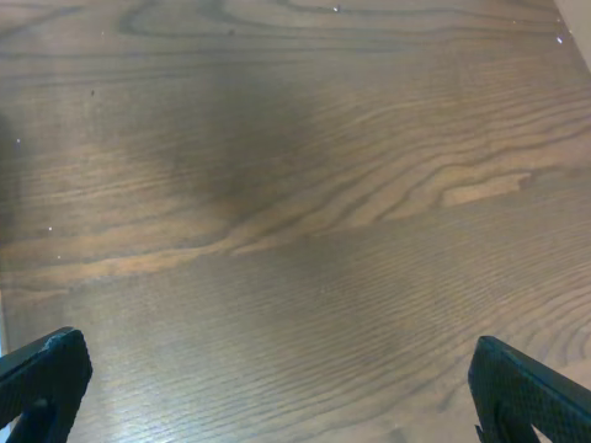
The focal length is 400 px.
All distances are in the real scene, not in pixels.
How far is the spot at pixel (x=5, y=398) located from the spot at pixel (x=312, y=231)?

32.1 centimetres

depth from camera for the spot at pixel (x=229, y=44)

41.8 centimetres

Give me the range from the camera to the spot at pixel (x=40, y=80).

36.2 centimetres

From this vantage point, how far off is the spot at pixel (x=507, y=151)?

46.0 centimetres

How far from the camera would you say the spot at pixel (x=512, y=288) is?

41.2 centimetres

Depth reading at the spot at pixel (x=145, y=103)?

37.9 centimetres

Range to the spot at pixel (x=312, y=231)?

38.1 centimetres

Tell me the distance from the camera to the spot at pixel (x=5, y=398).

6.7 centimetres

